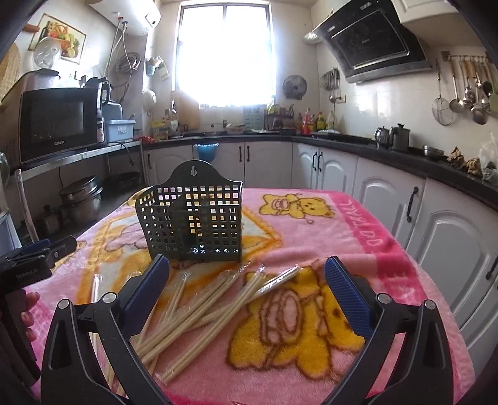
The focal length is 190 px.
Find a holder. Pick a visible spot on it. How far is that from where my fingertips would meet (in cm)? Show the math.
Where the fingertips would meet: pixel (248, 257), depth ≈ 12.9 cm
Holder: pixel (190, 215), depth ≈ 28.2 cm
Forward = object depth − fingertip depth = 28.2 − 12.9 = 15.3 cm
Right of the fingertips ≈ -8.7 cm
Down from the fingertips ≈ -2.0 cm
Distance = √(forward² + right² + down²) = √(15.3² + (-8.7)² + (-2.0)²) = 17.7 cm
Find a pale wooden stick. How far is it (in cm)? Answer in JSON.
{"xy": [251, 287], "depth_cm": 24.8}
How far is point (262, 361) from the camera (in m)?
0.15
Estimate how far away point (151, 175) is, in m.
1.46
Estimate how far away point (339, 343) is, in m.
0.16
